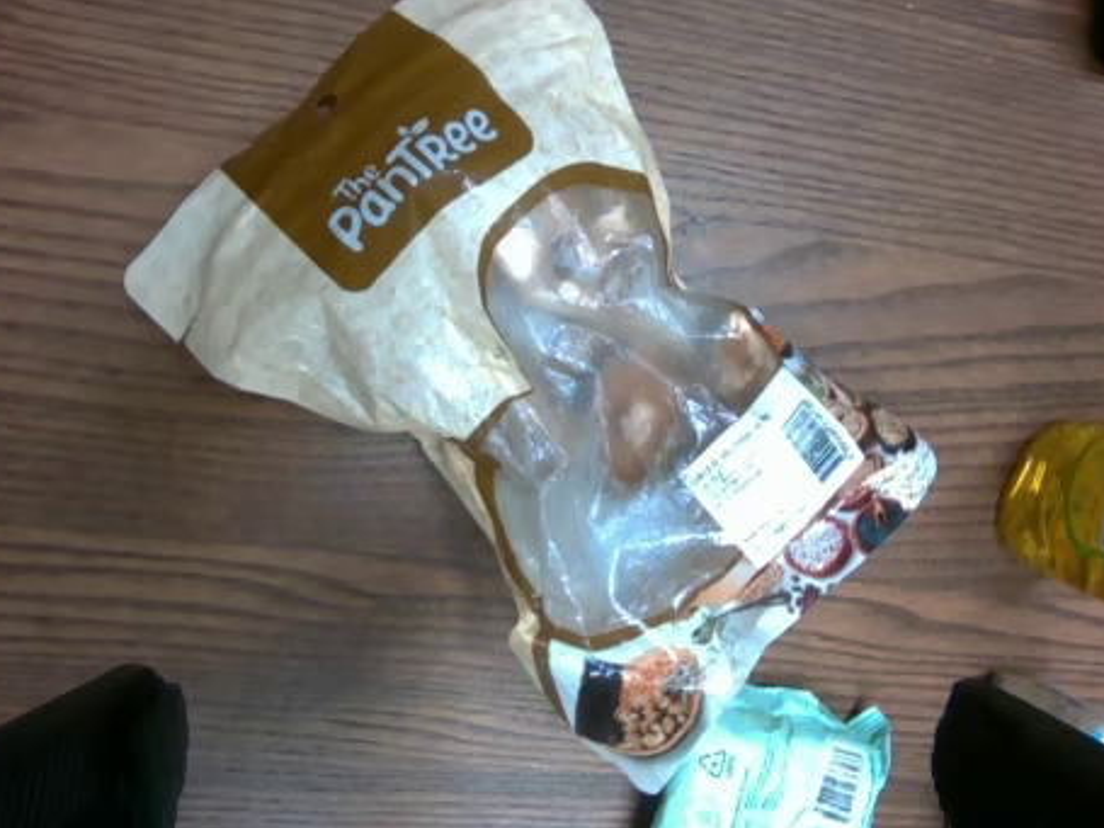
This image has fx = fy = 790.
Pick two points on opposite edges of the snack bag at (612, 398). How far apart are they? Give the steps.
Real span: about 20.9 cm
Edges: (307, 100), (813, 595)
Apparent span = sqrt((813 - 307)^2 + (595 - 100)^2) = 708 px
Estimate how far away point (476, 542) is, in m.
0.26
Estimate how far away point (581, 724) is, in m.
0.22
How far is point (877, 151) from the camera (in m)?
0.27
